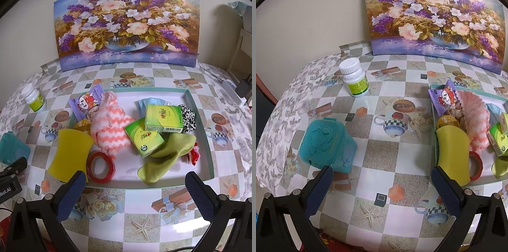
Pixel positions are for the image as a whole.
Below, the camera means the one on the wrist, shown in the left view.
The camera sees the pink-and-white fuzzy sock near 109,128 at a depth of 208 mm.
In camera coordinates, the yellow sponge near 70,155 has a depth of 187 mm.
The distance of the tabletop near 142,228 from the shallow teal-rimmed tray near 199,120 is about 254 mm.
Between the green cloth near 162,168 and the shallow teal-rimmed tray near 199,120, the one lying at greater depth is the shallow teal-rimmed tray.
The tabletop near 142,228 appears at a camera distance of 150 mm.
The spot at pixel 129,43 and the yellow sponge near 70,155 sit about 426 mm from each other.
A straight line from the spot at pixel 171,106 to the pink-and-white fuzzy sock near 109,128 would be 117 mm long.
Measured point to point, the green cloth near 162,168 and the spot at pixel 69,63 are 545 mm apart.
